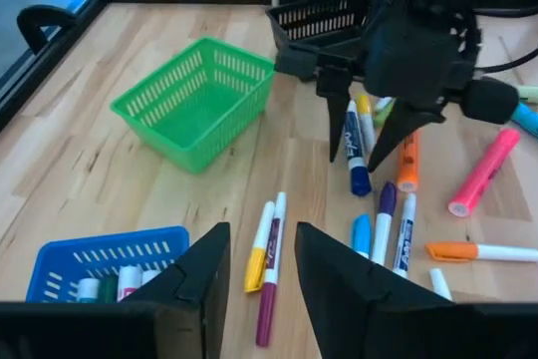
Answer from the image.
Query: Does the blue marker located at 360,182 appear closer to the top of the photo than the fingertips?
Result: Yes.
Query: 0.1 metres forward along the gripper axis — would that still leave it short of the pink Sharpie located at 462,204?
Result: yes
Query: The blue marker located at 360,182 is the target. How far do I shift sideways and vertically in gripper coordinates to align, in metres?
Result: Aligning the claw with the blue marker located at 360,182 in the gripper frame takes 0.105 metres right and 0.047 metres down.
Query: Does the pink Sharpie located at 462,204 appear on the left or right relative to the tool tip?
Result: I'm going with right.
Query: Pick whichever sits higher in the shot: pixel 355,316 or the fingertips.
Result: In the shot, the fingertips appear higher than pixel 355,316.
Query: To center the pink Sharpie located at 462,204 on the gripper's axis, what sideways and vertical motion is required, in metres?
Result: Move the gripper 0.189 metres right and 0.059 metres down.
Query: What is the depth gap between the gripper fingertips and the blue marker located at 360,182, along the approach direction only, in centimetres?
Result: About 18.6 centimetres along the axis.
